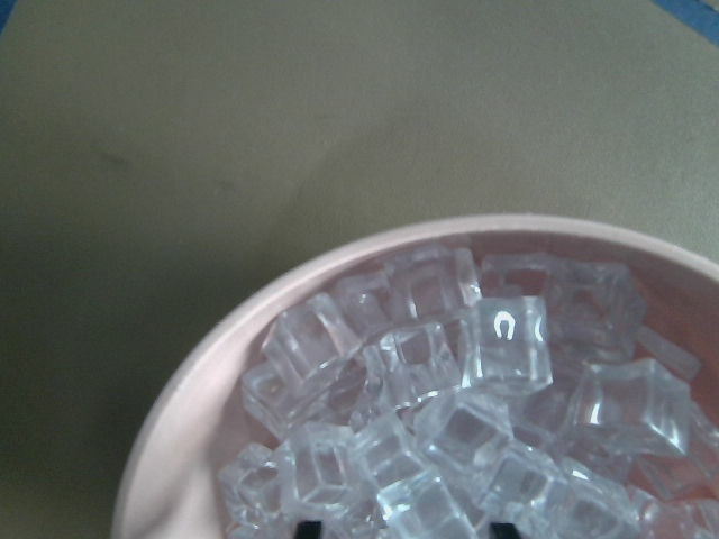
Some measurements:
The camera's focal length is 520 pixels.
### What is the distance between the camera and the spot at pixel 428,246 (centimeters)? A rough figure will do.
15 cm or so.

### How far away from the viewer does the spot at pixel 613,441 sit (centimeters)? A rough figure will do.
16 cm from the camera.

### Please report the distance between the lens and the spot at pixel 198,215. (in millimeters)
220 mm or so.

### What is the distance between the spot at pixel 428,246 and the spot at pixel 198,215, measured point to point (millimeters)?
About 114 mm, straight-line.

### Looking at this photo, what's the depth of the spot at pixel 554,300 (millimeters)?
Approximately 155 mm.

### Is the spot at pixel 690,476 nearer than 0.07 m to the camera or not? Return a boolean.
false

